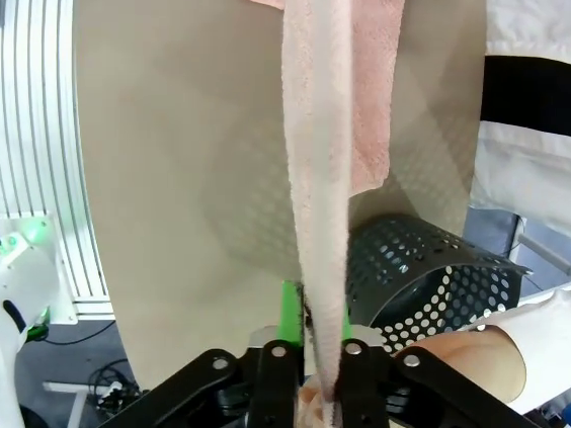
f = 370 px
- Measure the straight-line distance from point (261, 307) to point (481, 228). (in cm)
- Close to 154.6 cm.
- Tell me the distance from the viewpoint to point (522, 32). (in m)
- 0.398 m or so.
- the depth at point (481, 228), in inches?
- The depth is 67.0 in.
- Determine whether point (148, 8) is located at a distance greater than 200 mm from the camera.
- Yes
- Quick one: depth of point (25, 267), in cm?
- It's about 53.4 cm away.
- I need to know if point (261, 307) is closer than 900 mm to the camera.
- Yes
